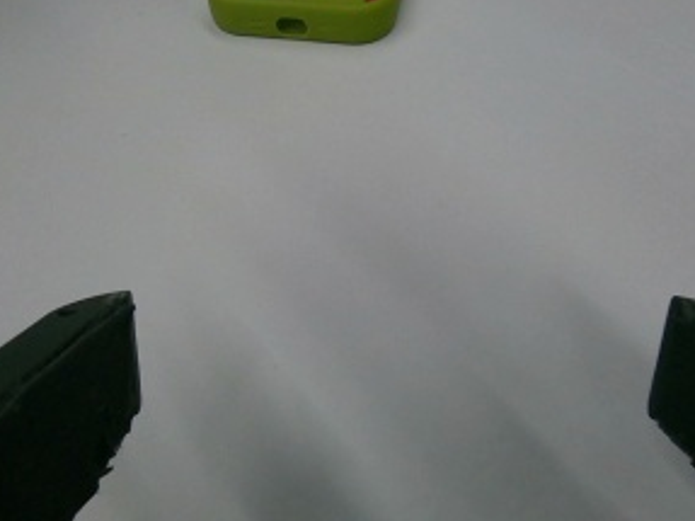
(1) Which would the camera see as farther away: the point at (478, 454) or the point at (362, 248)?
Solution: The point at (362, 248).
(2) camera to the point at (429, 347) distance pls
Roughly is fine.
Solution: 132 millimetres.
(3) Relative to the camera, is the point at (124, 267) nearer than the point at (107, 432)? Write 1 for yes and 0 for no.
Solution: 0
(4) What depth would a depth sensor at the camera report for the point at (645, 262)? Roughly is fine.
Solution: 143 millimetres.
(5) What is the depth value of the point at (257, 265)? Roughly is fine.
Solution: 149 millimetres.
